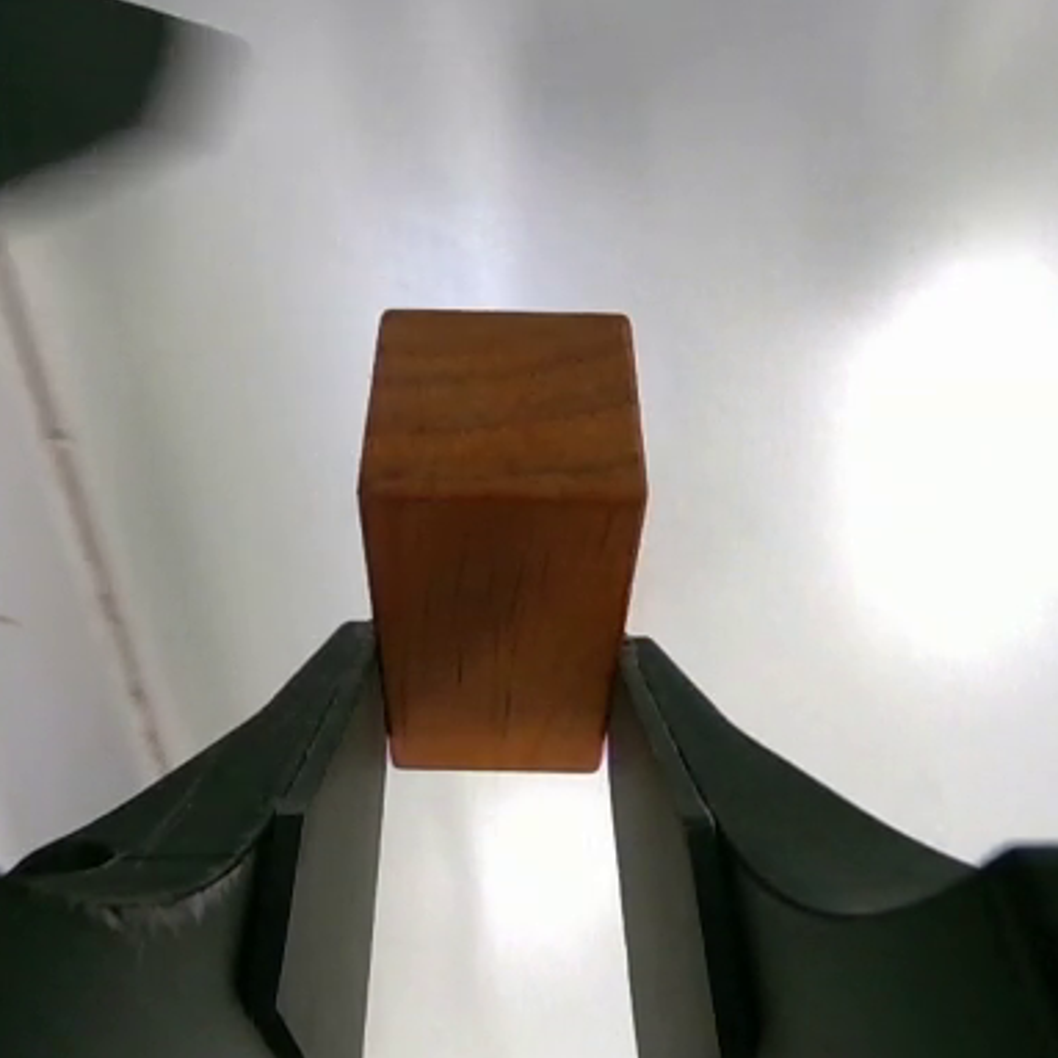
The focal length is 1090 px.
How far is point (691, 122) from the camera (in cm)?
23.9
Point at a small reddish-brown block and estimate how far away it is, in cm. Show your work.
Location: (504, 482)
Opposite edges: (366, 541), (639, 541)
Apparent span = 639 − 366 = 273 px
Real span ≈ 2.9 cm
Distance = focal length × real span / apparent span = 1090 × 2.9 / 273 = 11.6 cm
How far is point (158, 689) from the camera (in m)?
0.362
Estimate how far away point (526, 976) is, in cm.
36.8
